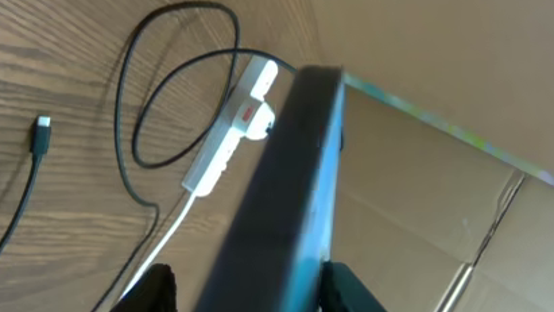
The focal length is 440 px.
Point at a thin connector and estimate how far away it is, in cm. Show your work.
Location: (39, 146)
Opposite edges: (38, 156), (44, 116)
Size in pixels = √((44 − 38)² + (156 − 116)²) = 40 px
Real size ≈ 2.9 cm
Distance = focal length × real size ÷ size in pixels = 440 × 2.9 ÷ 40 = 31.9 cm
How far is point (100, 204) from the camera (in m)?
0.440
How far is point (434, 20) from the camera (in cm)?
55.0
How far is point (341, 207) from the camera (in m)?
0.938
